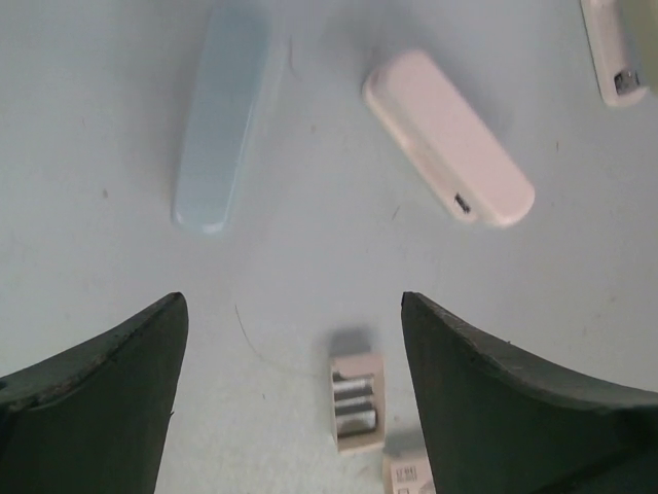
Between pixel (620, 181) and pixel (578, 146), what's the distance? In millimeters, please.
Around 43 millimeters

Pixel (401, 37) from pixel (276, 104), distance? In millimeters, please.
Around 81 millimeters

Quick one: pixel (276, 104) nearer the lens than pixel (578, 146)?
Yes

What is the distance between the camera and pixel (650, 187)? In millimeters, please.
Around 315 millimeters

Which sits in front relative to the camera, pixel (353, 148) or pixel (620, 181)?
Pixel (353, 148)

